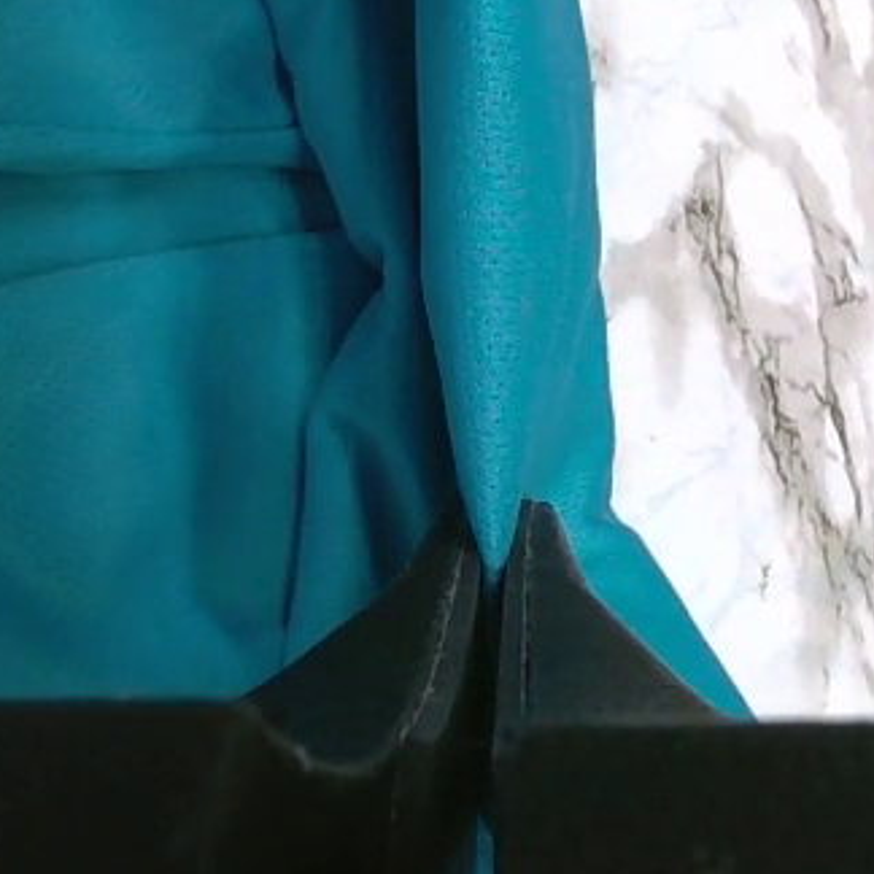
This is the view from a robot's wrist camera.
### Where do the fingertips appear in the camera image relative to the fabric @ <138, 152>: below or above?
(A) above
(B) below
(B) below

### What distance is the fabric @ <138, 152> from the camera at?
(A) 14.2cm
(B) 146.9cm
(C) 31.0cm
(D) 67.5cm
(A) 14.2cm

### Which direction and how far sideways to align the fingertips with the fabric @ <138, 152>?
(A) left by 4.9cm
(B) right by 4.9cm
(A) left by 4.9cm

